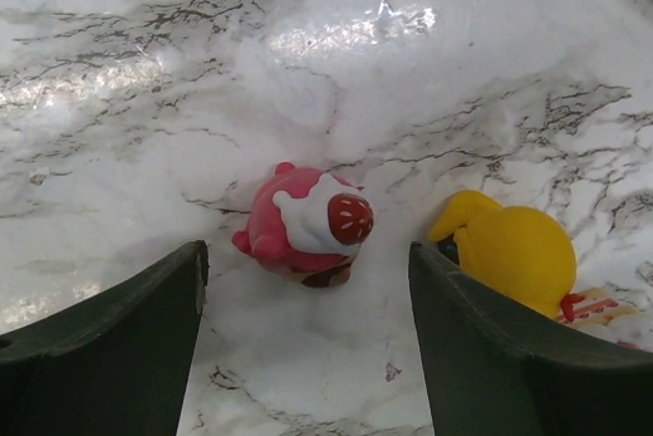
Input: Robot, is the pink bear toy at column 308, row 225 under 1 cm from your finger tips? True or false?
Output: false
